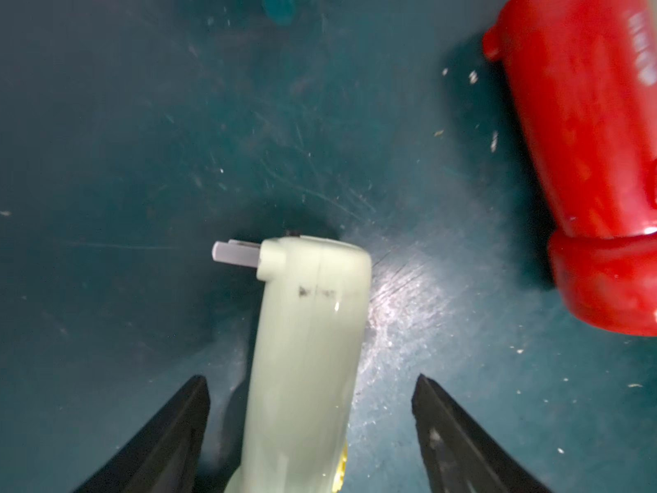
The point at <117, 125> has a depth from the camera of 3.7 inches.
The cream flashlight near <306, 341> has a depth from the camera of 3.4 inches.
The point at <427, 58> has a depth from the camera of 4.4 inches.
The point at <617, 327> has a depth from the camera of 4.5 inches.
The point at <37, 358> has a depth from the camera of 3.9 inches.
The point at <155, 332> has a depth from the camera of 4.2 inches.
